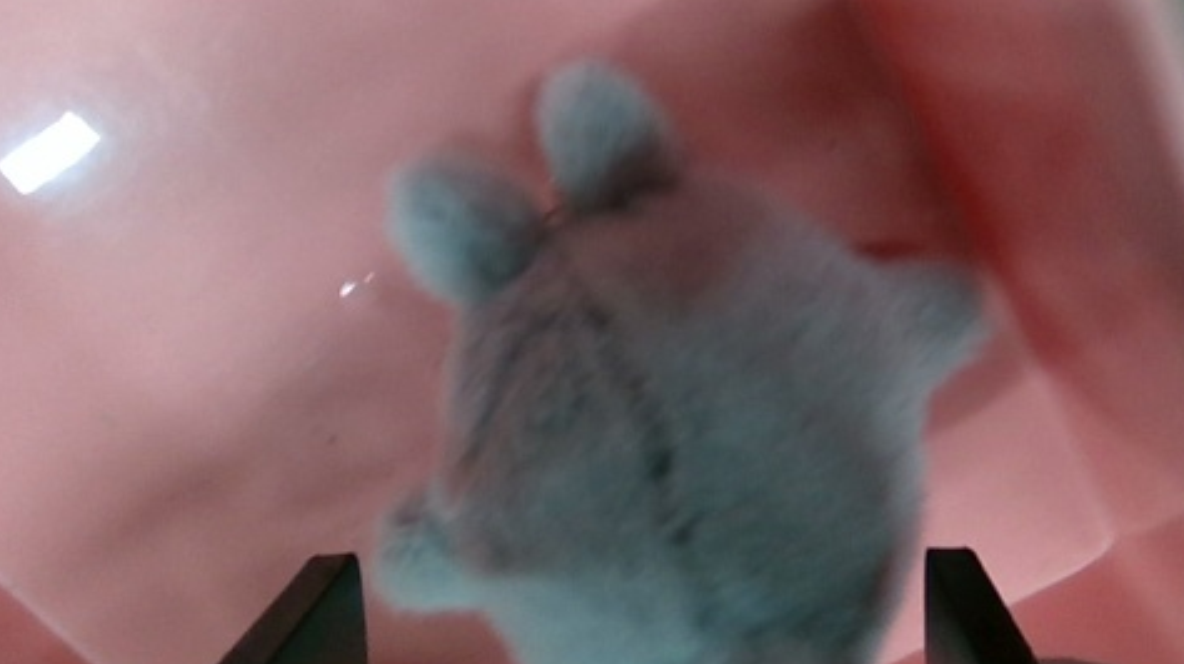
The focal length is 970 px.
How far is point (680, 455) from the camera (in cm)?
14.3
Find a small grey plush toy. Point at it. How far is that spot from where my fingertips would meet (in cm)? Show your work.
Where the fingertips would meet: pixel (644, 567), depth ~ 16.4 cm
Small grey plush toy: pixel (670, 500), depth ~ 14.2 cm
Forward = object depth - fingertip depth = 14.2 - 16.4 = -2.2 cm
Right of the fingertips ~ 0.5 cm
Down from the fingertips ~ -1.8 cm
Straight-line distance = sqrt(forward**2 + right**2 + down**2) = sqrt((-2.2)**2 + 0.5**2 + (-1.8)**2) = 2.9 cm
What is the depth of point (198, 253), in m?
0.19
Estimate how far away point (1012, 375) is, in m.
0.21
